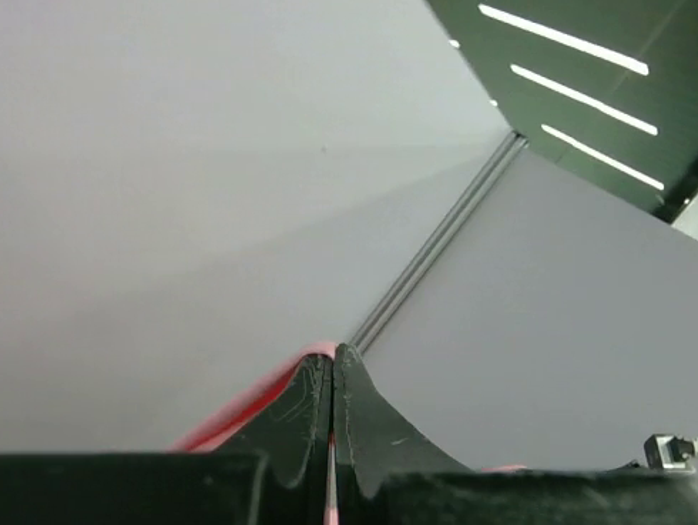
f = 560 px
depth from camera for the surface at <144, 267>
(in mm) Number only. 702
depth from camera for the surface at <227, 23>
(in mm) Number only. 599
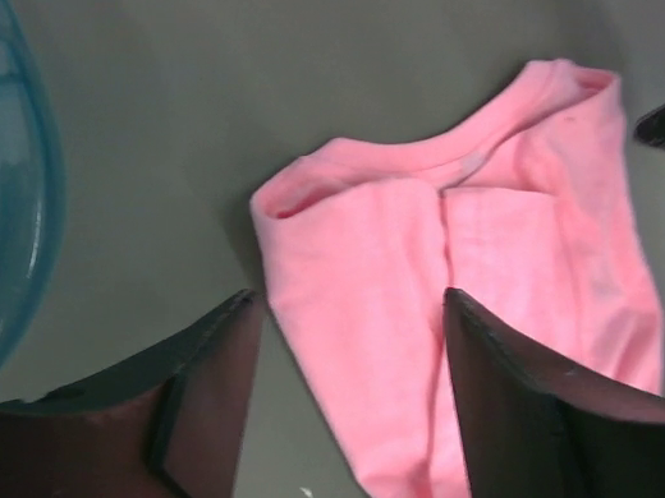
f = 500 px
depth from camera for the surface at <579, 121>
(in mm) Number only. 271
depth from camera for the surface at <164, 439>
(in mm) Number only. 77
